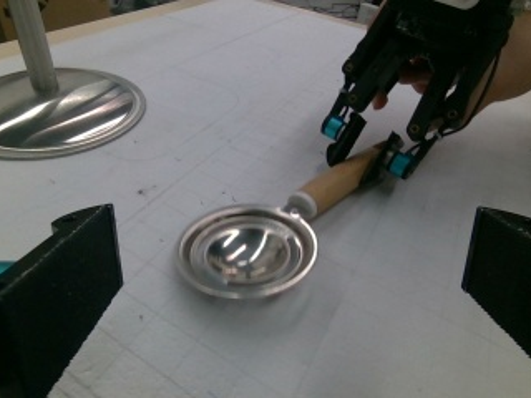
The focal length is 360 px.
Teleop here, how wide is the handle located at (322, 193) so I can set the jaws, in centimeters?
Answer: 2 cm
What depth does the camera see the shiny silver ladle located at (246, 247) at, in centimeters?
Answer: 20 cm
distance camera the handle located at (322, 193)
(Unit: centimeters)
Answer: 22 cm
